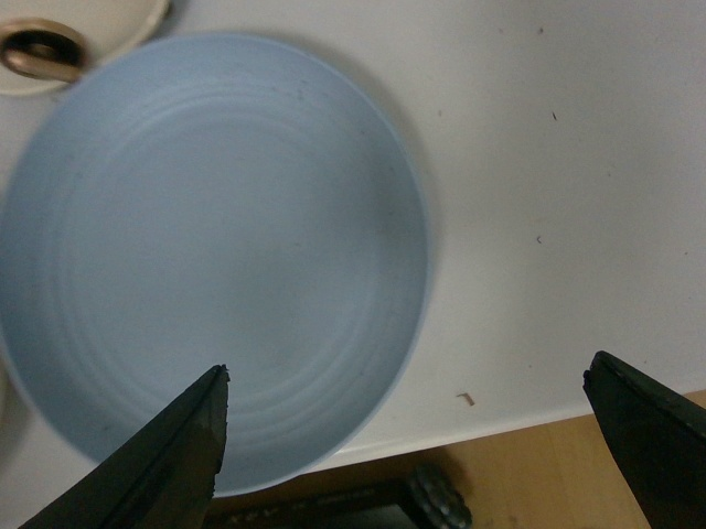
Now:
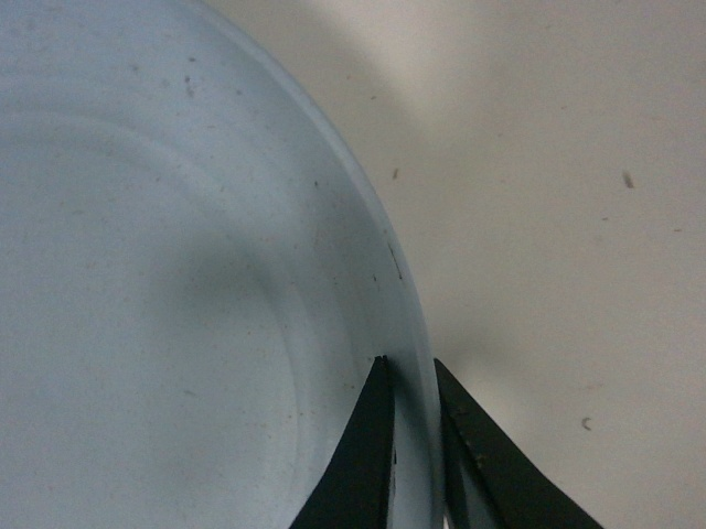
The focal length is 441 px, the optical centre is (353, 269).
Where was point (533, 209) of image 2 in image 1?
[517, 144]
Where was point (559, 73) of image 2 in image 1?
[529, 81]
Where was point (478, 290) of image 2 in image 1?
[489, 183]
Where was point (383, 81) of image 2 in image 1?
[442, 83]
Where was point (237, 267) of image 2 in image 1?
[371, 162]
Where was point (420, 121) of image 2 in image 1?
[460, 102]
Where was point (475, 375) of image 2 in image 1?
[489, 227]
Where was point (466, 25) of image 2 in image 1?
[483, 59]
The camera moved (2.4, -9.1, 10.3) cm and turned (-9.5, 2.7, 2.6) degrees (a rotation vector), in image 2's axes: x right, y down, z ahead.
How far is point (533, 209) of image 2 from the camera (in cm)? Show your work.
In image 1: (517, 144)
Lens distortion: small
With the camera's turn undone = (517, 144) rotated by (9.5, -2.7, -2.6) degrees = (496, 56)
Disparity in y = 56 − 209 = -153 px
Pixels from centre = 56 − 269 = -213 px
Depth = (focal length × move down − pixels from centre × move ahead) ÷ disparity = (441 × (-9.1) − (-213) × 10.3) ÷ (-153) = (-4013.1 − (-2193.9)) ÷ (-153) = -1819.2 ÷ (-153) = 11.9 cm
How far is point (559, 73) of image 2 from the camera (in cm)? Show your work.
In image 1: (529, 81)
Lens distortion: small
With the camera's turn undone = (529, 81) rotated by (9.5, -2.7, -2.6) degrees = (509, -17)
Disparity in y = -17 − 73 = -90 px
Pixels from centre = -17 − 269 = -286 px
Depth = (focal length × move down − pixels from centre × move ahead) ÷ disparity = (441 × (-9.1) − (-286) × 10.3) ÷ (-90) = (-4013.1 − (-2945.8)) ÷ (-90) = -1067.3 ÷ (-90) = 11.9 cm
